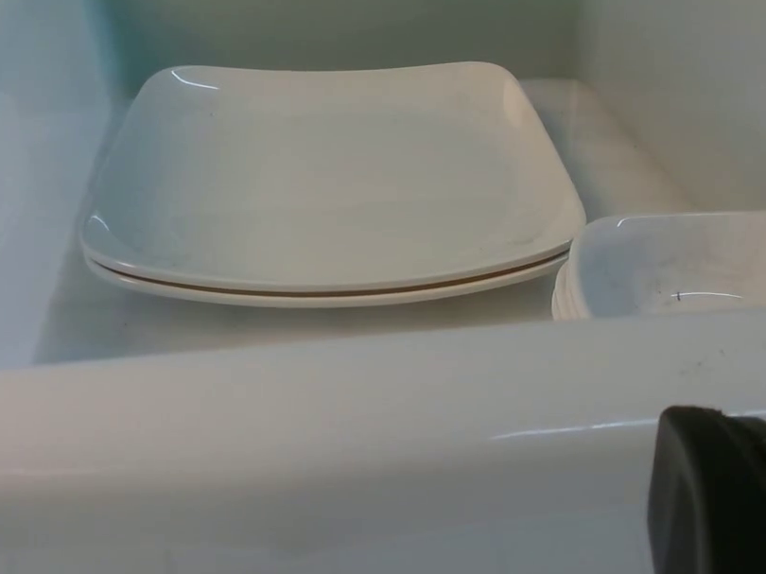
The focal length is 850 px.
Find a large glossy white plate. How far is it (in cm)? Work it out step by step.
Location: (294, 181)
Endpoints: (96, 182), (568, 175)
Size in pixels = √((568 − 96)² + (182 − 175)²) = 472 px
Real size ≈ 24.6 cm
Distance from the camera = focal length × real size / size in pixels = 850 × 24.6 / 472 = 44.3 cm
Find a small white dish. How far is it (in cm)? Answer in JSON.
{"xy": [748, 259], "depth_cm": 36.3}
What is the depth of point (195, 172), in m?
0.475
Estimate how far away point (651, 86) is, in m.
0.527
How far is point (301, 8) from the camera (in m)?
0.578
